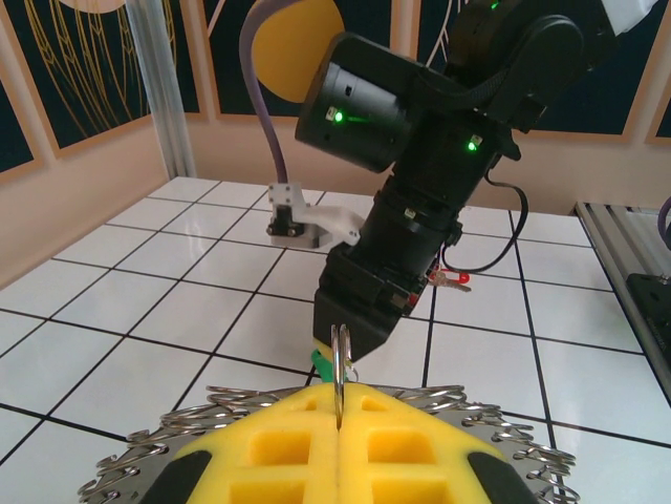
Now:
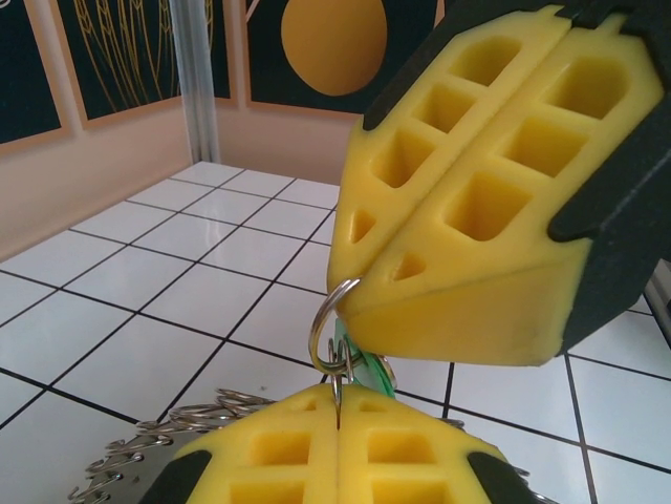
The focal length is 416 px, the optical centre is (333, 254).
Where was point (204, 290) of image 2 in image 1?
[189, 307]
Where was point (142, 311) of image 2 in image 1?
[130, 334]
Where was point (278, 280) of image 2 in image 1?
[259, 291]
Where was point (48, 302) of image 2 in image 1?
[39, 333]
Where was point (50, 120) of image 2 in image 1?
[22, 153]
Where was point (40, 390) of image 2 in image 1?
[38, 420]
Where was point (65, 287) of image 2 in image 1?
[53, 317]
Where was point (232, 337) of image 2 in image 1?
[219, 351]
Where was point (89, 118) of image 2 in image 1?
[61, 146]
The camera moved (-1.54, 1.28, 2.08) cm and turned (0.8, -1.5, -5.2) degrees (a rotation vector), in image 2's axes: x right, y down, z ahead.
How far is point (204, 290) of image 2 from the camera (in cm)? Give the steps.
Same point in image 1: (189, 307)
Lens distortion: small
Without the rotation = (189, 307) rotated by (-0.8, 1.5, 5.2) degrees = (196, 300)
Disparity in y = 300 − 290 = 10 px
Pixels from centre = 300 − 254 = 46 px
Depth = (focal length × move down − pixels from centre × move ahead) ÷ disparity = (416 × 1.28 − 46 × 2.08) ÷ 10 = (532.48 − 95.68) ÷ 10 = 436.8 ÷ 10 = 43.7 cm
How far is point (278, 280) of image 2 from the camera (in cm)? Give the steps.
Same point in image 1: (259, 291)
Lens distortion: small
Without the rotation = (259, 291) rotated by (-0.8, 1.5, 5.2) degrees = (267, 290)
Disparity in x = 267 − 278 = -11 px
Pixels from centre = 267 − 333 = -66 px
Depth = (focal length × move right − pixels from centre × move ahead) ÷ disparity = (416 × (-1.54) − (-66) × 2.08) ÷ (-11) = (-640.64 − (-137.28)) ÷ (-11) = -503.36 ÷ (-11) = 45.8 cm
